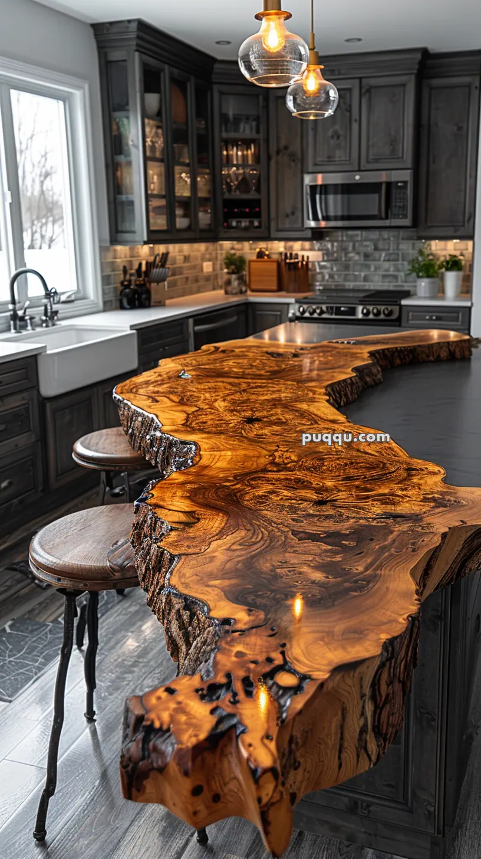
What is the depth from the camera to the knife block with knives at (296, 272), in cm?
689.1
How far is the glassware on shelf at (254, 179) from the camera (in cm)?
662.1
